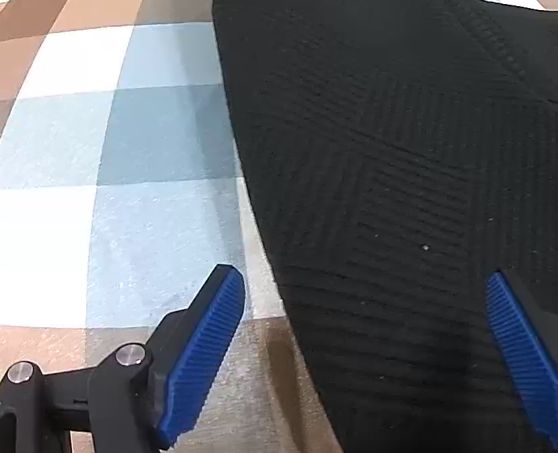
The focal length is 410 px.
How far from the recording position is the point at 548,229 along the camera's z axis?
0.543 feet

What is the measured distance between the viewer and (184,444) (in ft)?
0.459

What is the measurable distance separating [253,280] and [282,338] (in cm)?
2.8

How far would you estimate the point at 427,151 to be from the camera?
184 millimetres

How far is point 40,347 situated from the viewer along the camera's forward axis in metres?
0.152

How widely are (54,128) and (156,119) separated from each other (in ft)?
0.212

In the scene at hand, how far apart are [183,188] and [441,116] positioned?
13.6 cm

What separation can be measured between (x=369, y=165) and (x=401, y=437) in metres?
0.114

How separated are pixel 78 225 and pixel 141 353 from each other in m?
0.120

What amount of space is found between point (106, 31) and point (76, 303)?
19.9cm

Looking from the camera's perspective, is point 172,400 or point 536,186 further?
point 536,186

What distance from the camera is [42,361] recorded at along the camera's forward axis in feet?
0.486

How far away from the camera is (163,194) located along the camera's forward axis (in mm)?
197

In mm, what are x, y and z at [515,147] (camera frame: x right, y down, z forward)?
(122, -39, 187)

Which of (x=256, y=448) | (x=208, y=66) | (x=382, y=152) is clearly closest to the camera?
(x=256, y=448)

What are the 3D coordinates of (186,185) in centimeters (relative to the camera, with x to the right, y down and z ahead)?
(-4.6, -1.9, 20.0)

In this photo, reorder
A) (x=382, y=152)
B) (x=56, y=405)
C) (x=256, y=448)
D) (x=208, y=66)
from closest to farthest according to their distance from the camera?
(x=56, y=405) < (x=256, y=448) < (x=382, y=152) < (x=208, y=66)

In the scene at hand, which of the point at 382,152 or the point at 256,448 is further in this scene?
the point at 382,152

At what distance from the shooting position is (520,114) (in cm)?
19.8

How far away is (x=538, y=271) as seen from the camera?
157mm

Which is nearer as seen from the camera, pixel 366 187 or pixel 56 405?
pixel 56 405

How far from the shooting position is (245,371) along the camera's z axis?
0.516ft

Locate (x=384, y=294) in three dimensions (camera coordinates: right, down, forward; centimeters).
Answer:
(3.8, 2.6, 14.8)
